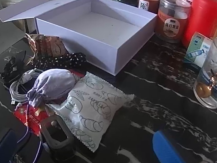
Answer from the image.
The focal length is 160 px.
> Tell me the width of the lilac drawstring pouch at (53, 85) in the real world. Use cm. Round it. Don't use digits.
five centimetres
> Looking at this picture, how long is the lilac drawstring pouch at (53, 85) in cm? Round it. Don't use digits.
seven centimetres
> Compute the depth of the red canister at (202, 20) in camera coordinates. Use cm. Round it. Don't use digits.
twenty-nine centimetres
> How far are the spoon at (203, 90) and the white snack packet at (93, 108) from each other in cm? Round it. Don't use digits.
twenty centimetres
